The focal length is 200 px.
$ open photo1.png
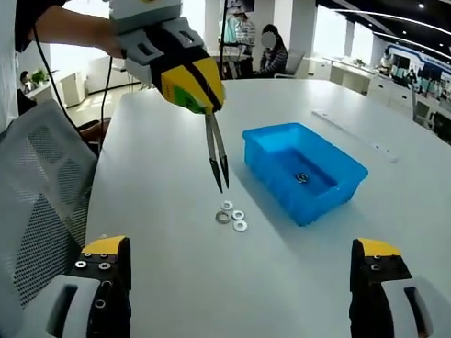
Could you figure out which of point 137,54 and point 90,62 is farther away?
point 90,62

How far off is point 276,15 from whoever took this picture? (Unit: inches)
130.3 inches

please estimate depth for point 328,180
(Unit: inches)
10.9 inches

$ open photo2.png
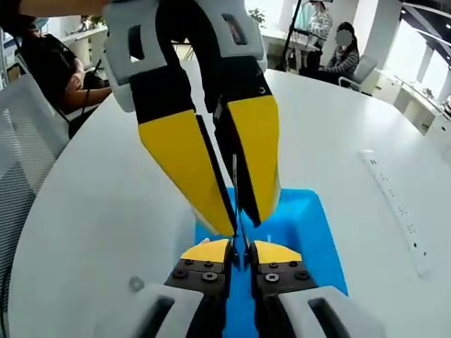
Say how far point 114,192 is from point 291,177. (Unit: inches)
9.6 inches

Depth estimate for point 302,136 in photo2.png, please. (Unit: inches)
13.7 inches

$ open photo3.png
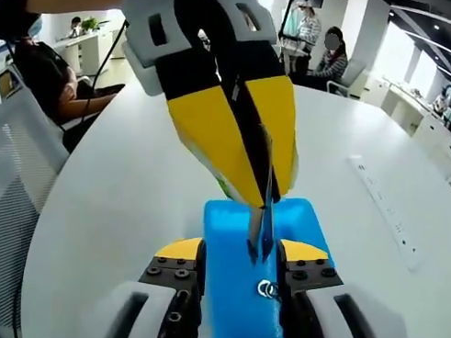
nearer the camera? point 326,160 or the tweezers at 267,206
the tweezers at 267,206

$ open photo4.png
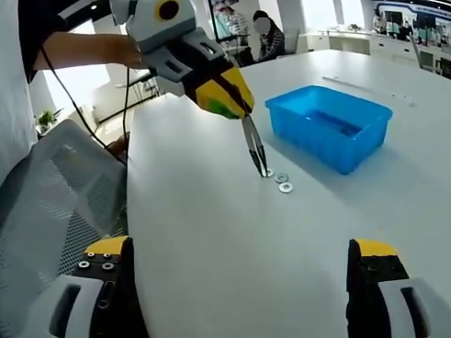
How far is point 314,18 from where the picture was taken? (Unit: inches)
135.8 inches

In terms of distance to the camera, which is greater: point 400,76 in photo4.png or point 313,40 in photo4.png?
point 313,40 in photo4.png

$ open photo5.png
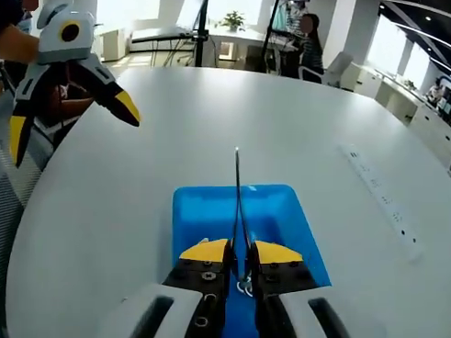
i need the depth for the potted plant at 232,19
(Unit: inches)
92.3 inches

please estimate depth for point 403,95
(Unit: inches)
70.6 inches

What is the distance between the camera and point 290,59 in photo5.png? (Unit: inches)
76.9 inches

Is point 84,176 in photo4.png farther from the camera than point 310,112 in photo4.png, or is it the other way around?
point 310,112 in photo4.png

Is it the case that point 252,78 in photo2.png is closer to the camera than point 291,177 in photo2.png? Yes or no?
yes

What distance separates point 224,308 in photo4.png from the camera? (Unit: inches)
5.0 inches

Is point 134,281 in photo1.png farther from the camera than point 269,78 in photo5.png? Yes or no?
no

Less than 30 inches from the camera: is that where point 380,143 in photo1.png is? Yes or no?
yes

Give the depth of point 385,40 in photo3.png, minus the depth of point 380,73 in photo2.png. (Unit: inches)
13.8 inches

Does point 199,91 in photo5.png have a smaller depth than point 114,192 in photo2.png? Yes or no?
no

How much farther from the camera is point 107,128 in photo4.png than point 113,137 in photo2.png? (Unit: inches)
119.9 inches

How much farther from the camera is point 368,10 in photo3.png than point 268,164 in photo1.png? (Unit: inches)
67.7 inches

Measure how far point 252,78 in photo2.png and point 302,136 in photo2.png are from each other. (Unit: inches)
12.1 inches

